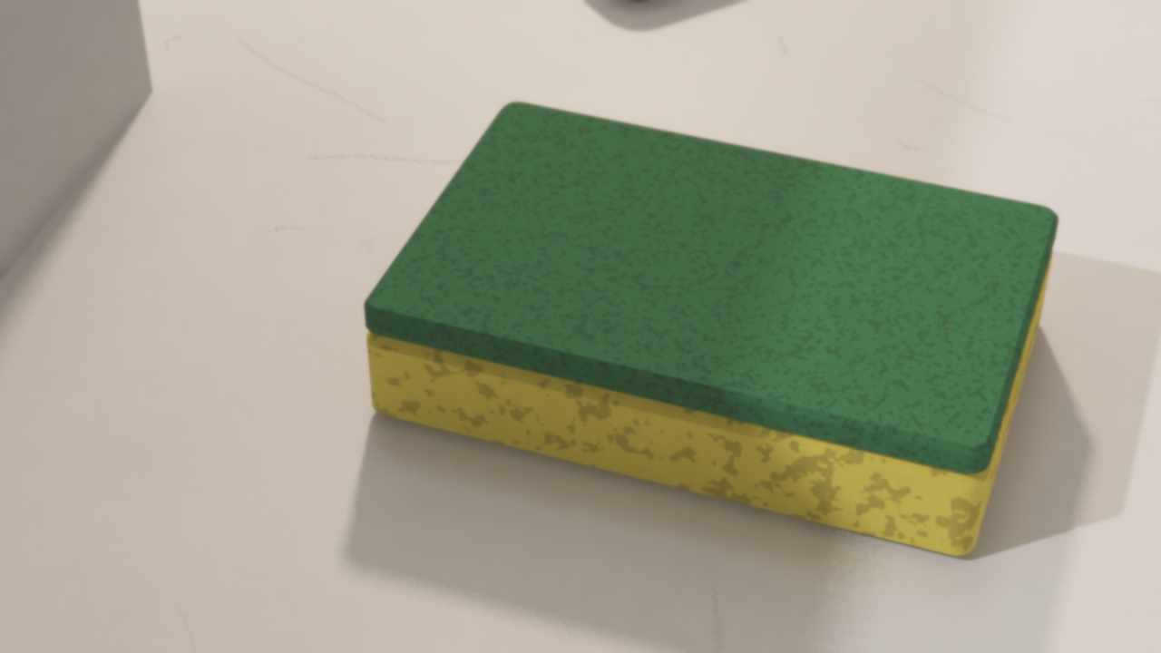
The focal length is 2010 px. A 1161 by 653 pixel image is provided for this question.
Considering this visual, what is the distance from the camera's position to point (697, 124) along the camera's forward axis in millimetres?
427

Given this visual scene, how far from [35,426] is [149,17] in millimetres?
139

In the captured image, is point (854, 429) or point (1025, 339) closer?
point (854, 429)

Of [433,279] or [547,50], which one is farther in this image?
[547,50]

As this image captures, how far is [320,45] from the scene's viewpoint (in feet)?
1.481

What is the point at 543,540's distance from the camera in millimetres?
332

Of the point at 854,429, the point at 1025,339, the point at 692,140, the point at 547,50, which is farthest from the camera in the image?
the point at 547,50

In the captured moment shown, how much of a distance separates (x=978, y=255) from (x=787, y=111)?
0.091 m

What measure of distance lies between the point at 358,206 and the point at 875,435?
5.23 inches

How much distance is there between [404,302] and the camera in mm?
340

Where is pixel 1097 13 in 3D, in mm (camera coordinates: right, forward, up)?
(119, 463, 72)

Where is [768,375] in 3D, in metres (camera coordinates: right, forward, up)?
(0.030, 0.325, -0.008)

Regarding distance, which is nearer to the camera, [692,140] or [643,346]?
[643,346]

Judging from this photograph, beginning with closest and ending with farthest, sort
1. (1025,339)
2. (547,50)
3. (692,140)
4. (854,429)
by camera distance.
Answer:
(854,429), (1025,339), (692,140), (547,50)

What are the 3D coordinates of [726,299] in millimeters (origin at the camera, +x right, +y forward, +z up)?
(25, 341, 5)

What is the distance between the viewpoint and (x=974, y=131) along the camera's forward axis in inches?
16.75

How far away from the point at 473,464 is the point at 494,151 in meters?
0.064

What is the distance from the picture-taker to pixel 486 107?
432 mm

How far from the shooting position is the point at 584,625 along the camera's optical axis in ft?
1.041

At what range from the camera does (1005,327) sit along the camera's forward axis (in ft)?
1.099

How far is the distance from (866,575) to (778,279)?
0.053 metres

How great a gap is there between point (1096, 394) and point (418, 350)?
12.1 cm

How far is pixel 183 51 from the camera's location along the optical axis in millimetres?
450
